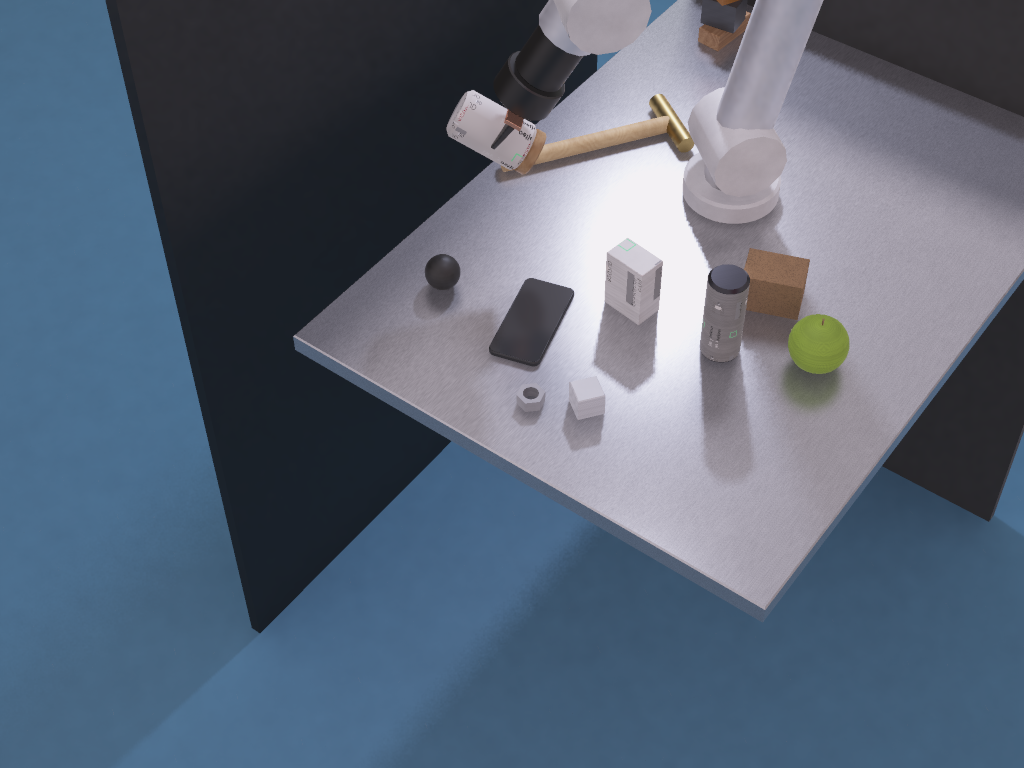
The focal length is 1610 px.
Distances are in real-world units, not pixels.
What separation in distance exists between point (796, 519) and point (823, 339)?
247 mm

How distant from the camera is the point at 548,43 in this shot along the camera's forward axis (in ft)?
6.503

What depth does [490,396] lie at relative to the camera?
2064 mm

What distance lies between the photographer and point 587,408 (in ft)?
6.637

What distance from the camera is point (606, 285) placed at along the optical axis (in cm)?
214.9

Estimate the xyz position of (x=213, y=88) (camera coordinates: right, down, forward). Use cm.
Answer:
(-38.8, -38.4, 209.2)

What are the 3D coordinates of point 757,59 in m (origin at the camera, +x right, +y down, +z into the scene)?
(0.322, -0.425, 2.112)

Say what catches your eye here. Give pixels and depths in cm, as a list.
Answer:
- jar [485,127]: 208.7 cm
- ball [442,272]: 215.6 cm

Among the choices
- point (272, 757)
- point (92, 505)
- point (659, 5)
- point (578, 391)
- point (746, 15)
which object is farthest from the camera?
point (659, 5)

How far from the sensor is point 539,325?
7.004ft

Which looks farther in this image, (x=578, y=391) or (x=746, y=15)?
(x=746, y=15)

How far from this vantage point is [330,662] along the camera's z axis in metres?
2.843

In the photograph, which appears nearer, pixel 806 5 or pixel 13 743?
pixel 806 5

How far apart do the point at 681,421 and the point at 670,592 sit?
3.165 feet

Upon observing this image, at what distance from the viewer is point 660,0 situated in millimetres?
4146

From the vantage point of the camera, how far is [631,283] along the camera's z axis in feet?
6.897

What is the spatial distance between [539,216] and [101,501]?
1.236 meters

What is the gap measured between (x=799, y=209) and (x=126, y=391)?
1.563m
